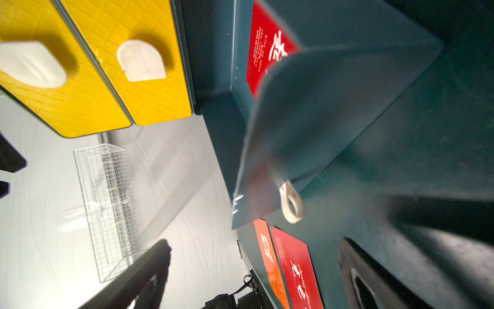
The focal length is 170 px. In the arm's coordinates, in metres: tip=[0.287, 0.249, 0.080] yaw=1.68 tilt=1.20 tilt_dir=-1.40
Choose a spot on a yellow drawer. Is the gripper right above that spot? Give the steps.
Yellow drawer: at (108, 22)
Where the gripper would land: (352, 211)
Offset right in the image ≈ -0.141 m
Offset up in the image ≈ 0.106 m
Image right, in the arm's axes = (cos(yaw), sin(yaw)) = (cos(1.68), sin(1.68)) = (-0.109, 0.994)
Image up, in the arm's axes = (-sin(yaw), cos(yaw)) = (-0.994, -0.109)
Move = offset right × image right + offset up × image up = -0.141 × (-0.109, 0.994) + 0.106 × (-0.994, -0.109) = (-0.090, -0.152) m
Target = tip + move = (0.287, 0.249) + (-0.090, -0.152) = (0.197, 0.097) m
Distance to move = √((-0.090)² + (-0.152)²) = 0.177 m
Lined up (within 0.02 m)? 0.177 ≥ 0.02, so no
